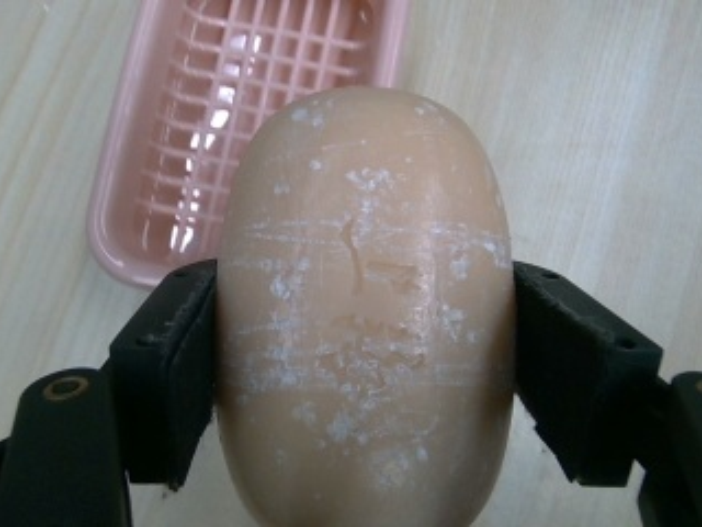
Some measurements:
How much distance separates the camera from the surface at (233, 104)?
16.8 centimetres.
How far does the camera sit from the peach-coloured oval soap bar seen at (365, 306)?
7.4 centimetres.
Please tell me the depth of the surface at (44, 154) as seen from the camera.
17.4 centimetres.
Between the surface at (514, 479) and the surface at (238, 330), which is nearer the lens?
The surface at (238, 330).
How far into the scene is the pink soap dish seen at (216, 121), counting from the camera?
16.7 centimetres.
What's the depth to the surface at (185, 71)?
16.6 centimetres.
